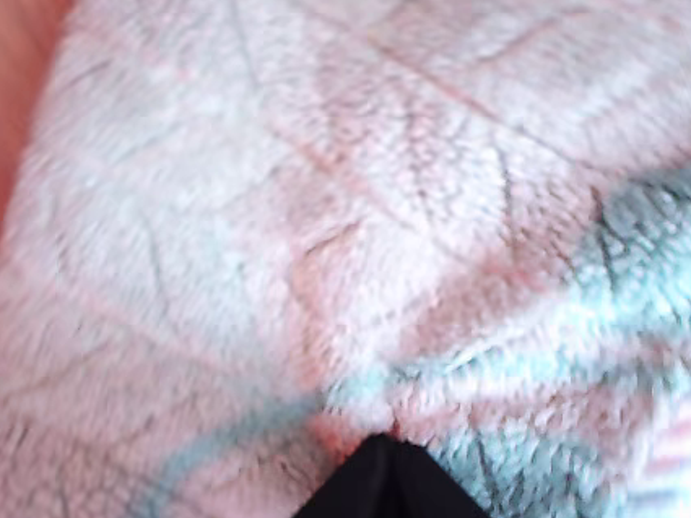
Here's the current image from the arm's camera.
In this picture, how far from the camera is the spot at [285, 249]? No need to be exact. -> 0.13 metres
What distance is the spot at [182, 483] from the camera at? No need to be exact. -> 0.13 metres
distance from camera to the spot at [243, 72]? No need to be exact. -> 0.13 metres
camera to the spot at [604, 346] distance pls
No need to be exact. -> 0.11 metres
